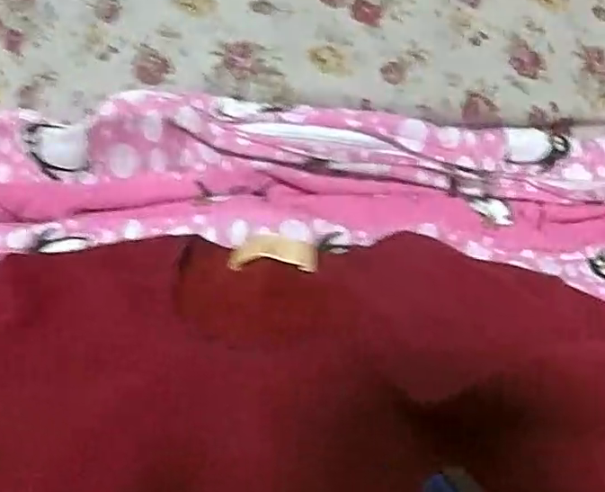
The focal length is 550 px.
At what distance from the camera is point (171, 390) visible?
0.237m

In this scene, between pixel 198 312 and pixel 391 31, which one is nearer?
pixel 198 312

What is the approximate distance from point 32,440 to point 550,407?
0.729 feet

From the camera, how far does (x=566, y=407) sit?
0.203 m

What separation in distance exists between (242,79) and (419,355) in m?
0.217

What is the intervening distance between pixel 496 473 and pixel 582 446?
1.66 inches

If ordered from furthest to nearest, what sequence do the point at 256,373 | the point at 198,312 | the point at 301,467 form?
the point at 198,312
the point at 256,373
the point at 301,467

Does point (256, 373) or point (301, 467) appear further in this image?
point (256, 373)

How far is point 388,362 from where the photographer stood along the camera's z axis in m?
0.239

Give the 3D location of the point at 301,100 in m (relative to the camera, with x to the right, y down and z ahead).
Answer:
(0.002, -0.094, 0.351)

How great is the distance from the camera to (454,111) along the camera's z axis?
347mm

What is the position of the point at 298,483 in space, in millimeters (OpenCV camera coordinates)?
(1, 91, 199)

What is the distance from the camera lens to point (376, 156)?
34.3cm

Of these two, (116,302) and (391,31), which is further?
(391,31)

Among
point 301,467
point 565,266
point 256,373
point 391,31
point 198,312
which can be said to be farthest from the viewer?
point 391,31

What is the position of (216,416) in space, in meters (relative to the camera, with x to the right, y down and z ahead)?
(-0.036, 0.073, 0.225)

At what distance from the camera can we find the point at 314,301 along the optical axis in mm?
288

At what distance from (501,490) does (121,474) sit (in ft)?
0.498

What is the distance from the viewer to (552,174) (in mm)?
346

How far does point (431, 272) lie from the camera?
0.894 feet

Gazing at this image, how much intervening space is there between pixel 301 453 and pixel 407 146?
20.7cm

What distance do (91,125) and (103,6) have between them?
106 millimetres

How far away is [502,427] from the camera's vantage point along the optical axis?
8.07 inches
